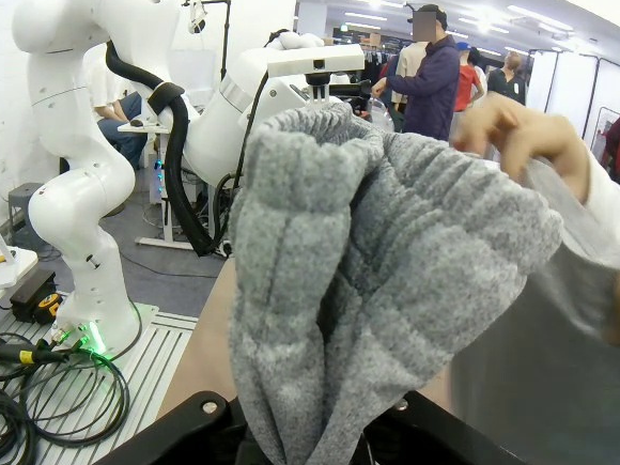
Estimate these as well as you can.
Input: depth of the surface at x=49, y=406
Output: About 1.8 feet
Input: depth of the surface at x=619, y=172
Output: About 10.1 feet
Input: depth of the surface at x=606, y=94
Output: About 12.1 feet
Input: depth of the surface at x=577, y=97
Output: About 13.4 feet
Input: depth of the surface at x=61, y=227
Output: About 1.8 feet
